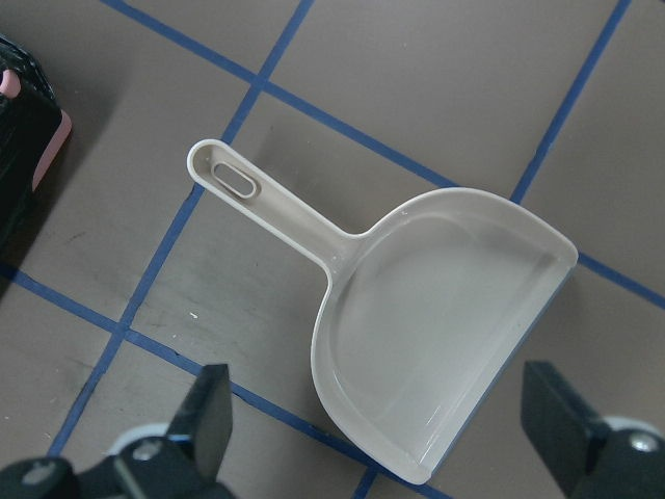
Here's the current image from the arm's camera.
What distance is the dustpan handle from the robot's fingertips in millimeters? Just the number.
210
